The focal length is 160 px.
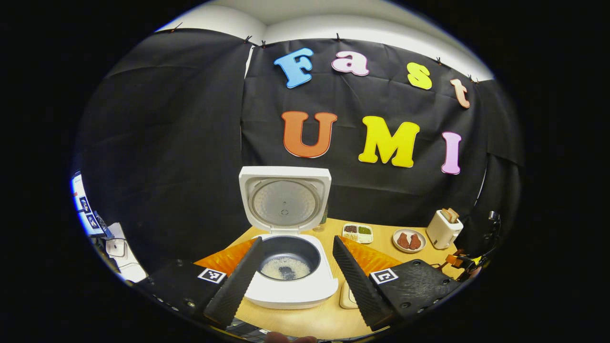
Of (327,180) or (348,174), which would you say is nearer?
(327,180)

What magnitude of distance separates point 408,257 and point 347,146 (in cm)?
69.7

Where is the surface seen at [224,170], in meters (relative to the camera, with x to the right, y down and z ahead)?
(-0.466, -0.013, 0.811)

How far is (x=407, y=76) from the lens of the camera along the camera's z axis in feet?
1.766

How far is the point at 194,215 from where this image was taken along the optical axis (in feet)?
2.169

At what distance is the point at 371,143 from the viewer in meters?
0.752

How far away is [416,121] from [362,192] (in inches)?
22.26

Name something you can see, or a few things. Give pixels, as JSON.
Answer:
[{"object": "rice cooker", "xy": [291, 285]}]

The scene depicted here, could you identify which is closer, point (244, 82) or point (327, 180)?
point (327, 180)

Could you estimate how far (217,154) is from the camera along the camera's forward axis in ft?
2.460

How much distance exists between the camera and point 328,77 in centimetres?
71.5

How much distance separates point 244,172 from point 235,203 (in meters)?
0.677

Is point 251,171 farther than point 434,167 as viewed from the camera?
No

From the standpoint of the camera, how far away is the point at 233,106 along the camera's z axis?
0.763m

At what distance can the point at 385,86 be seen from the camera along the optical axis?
621 millimetres

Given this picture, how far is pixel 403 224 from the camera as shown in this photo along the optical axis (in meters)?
0.774

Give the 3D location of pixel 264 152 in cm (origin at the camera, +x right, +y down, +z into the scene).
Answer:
(-23.9, -13.9, 89.9)

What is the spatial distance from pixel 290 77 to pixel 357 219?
42.96 inches
